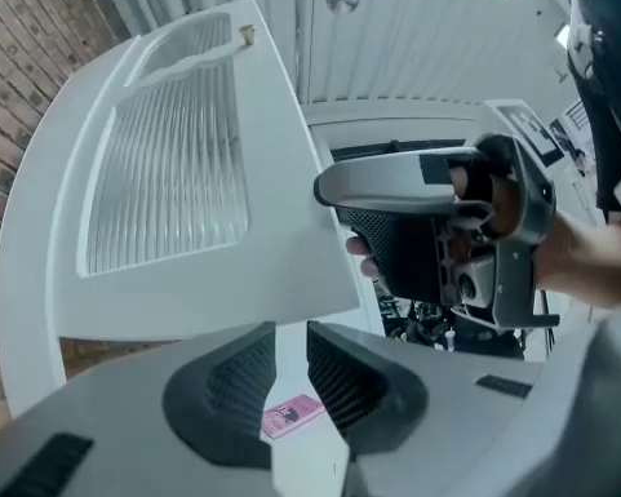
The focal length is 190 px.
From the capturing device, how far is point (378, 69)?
1360 mm

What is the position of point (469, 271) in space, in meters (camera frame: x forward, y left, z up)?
(0.120, -0.112, -0.018)

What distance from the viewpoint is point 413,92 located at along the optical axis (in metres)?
1.664

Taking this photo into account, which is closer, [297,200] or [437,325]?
[297,200]

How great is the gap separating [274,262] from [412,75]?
246.0cm

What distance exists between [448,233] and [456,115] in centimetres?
301.8

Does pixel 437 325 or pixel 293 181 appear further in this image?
pixel 437 325

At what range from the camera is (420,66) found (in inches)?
53.14

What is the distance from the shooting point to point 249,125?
0.461ft

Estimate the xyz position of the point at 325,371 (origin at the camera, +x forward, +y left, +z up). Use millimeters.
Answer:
(91, -9, -62)

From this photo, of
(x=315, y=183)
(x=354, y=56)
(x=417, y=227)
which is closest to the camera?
(x=315, y=183)

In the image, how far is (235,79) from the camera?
0.154 metres

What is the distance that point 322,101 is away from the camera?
160.5 cm

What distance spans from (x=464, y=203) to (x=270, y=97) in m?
0.176

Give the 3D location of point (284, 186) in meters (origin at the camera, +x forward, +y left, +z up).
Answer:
(0.137, 0.019, 0.046)

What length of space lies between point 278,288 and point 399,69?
2.335 meters

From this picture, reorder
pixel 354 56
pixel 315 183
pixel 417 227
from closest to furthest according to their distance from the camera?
1. pixel 315 183
2. pixel 417 227
3. pixel 354 56

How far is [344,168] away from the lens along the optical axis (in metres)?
0.107

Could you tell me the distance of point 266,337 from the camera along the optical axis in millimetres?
92

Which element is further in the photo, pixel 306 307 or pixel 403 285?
pixel 403 285

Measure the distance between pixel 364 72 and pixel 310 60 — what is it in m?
0.560

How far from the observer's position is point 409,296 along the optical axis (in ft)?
0.477

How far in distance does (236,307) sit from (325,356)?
6.7cm
